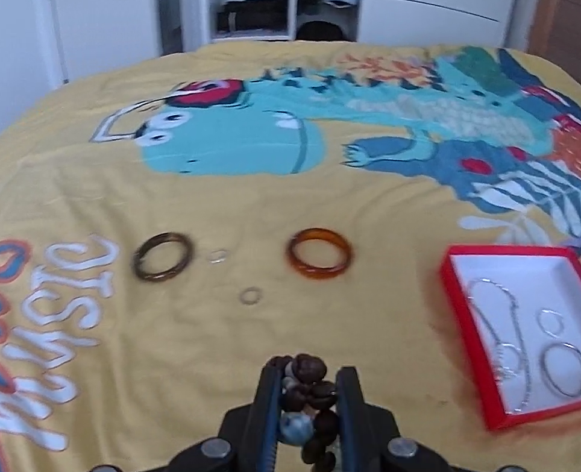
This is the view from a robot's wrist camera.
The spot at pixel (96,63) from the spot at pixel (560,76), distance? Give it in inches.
87.5

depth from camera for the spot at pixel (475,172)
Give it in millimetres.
577

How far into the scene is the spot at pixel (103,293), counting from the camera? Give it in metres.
0.383

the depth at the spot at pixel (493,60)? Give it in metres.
0.965

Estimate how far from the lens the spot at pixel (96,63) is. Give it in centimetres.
179.1

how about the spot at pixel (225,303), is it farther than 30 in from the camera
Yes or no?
No.

